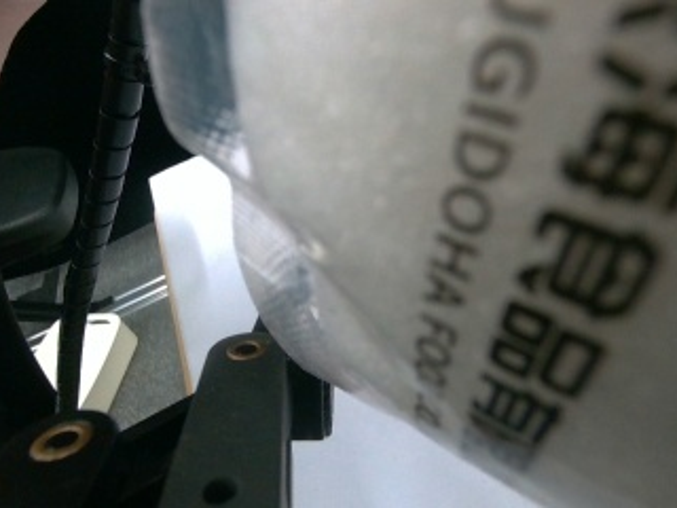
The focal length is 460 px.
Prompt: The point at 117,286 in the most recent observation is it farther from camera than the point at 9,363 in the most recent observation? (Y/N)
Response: Y

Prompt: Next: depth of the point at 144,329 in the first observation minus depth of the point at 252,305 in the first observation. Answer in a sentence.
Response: With the point at 252,305 in the first observation set to zero depth, the point at 144,329 in the first observation sits at 0.968 meters.

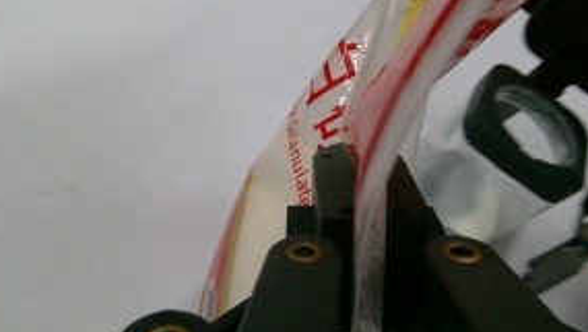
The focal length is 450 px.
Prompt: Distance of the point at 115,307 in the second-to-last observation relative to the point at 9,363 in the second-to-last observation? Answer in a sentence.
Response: As the crow flies, the point at 9,363 in the second-to-last observation to the point at 115,307 in the second-to-last observation is 1.149 meters.

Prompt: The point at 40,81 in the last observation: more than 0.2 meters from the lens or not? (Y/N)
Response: Y

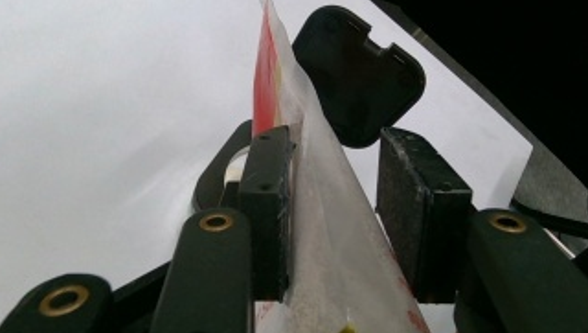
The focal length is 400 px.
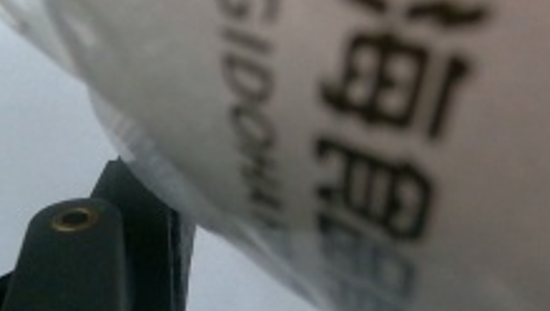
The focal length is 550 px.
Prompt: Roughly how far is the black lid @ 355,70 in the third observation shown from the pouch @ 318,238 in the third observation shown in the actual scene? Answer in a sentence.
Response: The direct distance between the black lid @ 355,70 in the third observation shown and the pouch @ 318,238 in the third observation shown works out to 0.147 meters.

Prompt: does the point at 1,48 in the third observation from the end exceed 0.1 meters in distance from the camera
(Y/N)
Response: Y

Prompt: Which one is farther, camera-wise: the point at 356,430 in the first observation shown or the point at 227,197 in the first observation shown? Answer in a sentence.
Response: Between the point at 356,430 in the first observation shown and the point at 227,197 in the first observation shown, the one lying at greater depth is the point at 227,197 in the first observation shown.

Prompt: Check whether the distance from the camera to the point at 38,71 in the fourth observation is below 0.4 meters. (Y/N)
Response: Y

